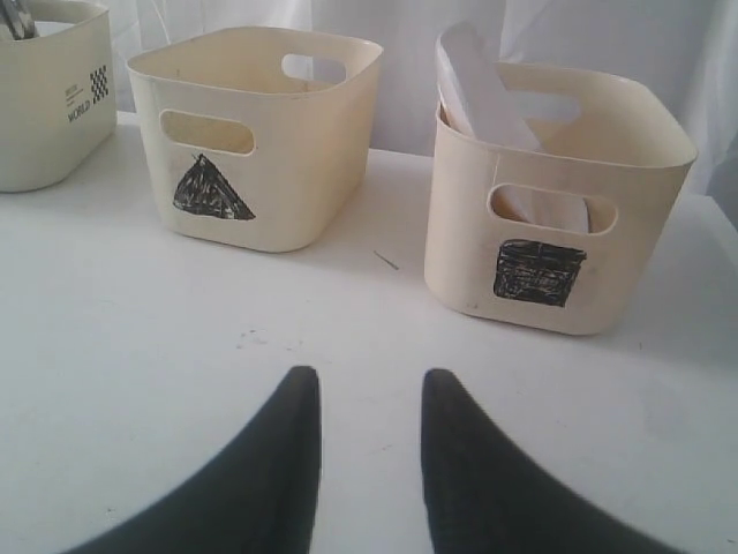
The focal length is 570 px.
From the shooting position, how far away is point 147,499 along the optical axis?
29.7cm

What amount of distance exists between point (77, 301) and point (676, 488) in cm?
42.5

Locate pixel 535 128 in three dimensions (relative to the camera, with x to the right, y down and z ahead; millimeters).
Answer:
(176, -134, 599)

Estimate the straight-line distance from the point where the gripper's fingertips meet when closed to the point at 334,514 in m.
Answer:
0.21

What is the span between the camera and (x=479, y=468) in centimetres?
7.9

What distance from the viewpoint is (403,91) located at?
0.77 meters

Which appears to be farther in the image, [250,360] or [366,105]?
[366,105]

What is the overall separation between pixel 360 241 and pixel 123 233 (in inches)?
8.58

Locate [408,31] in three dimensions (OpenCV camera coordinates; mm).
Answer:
(52, -287, 732)

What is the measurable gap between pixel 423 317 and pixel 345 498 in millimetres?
176

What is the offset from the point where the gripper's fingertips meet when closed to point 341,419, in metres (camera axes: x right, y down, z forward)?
(-0.016, 0.070, 0.234)

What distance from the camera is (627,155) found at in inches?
21.01

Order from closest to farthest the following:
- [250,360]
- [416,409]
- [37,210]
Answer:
1. [416,409]
2. [250,360]
3. [37,210]

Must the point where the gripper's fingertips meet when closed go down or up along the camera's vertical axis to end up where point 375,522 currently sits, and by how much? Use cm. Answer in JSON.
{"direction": "down", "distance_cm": 10.7}

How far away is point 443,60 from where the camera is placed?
0.41 metres

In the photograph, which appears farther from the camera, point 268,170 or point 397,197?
point 397,197

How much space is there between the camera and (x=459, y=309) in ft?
1.49

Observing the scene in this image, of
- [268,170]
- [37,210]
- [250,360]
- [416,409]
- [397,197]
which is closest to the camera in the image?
[416,409]

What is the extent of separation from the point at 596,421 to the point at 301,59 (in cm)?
51.8

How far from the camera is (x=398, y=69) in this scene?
0.76 metres

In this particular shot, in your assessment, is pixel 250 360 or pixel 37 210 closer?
pixel 250 360

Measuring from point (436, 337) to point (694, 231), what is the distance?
380 millimetres

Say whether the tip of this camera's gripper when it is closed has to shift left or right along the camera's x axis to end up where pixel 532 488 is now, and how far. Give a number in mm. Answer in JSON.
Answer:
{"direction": "right", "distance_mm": 22}

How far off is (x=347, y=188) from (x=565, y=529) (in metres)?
0.56

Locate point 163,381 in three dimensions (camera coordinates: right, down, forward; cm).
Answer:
(-13.3, 8.1, 37.1)

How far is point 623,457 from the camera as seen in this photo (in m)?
0.35

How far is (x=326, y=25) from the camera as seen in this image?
754 mm
